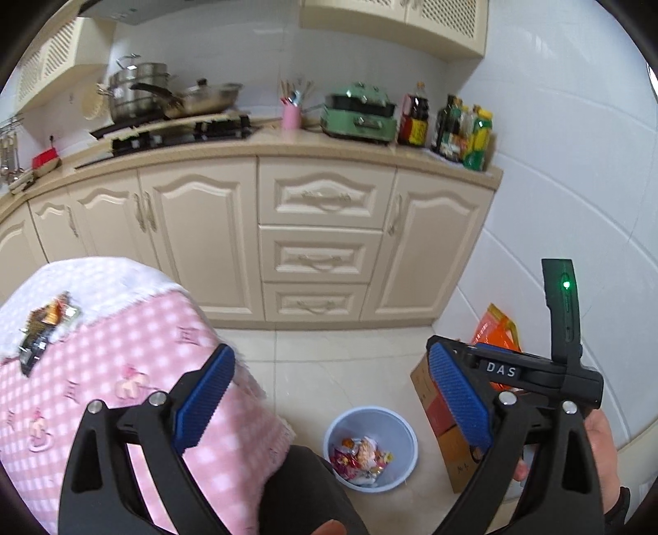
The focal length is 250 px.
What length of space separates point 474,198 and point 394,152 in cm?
34.6

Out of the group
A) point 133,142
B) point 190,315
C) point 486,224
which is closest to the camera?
point 190,315

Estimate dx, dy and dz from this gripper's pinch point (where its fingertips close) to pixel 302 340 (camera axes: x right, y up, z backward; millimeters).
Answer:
(-127, -252, -956)

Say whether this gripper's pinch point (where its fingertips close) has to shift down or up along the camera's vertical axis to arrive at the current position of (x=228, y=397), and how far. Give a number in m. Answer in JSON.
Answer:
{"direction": "down", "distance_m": 0.063}

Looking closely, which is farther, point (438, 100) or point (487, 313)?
point (438, 100)

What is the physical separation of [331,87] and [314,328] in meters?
1.120

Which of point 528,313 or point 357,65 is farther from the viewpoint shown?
point 357,65

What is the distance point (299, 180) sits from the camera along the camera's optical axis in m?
0.687

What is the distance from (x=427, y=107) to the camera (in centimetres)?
80.1

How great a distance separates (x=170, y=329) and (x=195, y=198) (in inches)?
23.42

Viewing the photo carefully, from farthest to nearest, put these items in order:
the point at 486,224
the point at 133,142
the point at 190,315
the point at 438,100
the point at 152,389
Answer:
1. the point at 438,100
2. the point at 486,224
3. the point at 133,142
4. the point at 190,315
5. the point at 152,389

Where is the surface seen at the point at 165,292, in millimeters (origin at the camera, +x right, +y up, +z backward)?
(-193, -20, -250)

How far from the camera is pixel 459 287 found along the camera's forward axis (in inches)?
39.67

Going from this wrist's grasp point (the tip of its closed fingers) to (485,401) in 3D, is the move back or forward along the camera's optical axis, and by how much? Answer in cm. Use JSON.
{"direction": "back", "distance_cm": 6.5}

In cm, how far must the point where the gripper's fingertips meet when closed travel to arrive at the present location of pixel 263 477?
15.4

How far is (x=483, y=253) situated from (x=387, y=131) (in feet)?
1.884

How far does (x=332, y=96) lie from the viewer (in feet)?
2.341

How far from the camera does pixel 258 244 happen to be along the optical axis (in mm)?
802

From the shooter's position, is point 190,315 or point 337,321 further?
point 337,321

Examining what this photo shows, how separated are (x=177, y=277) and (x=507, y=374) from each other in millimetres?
1002

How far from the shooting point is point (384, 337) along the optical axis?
116.0 cm

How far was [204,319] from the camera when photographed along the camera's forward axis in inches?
9.91

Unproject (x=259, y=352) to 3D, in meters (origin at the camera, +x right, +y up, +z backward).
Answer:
(-0.303, -0.325, -1.008)

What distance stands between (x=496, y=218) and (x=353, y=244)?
54.4cm

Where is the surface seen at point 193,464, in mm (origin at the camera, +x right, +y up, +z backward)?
(-98, -134, -122)

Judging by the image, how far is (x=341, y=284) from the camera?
952mm

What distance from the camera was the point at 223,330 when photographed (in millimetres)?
1060
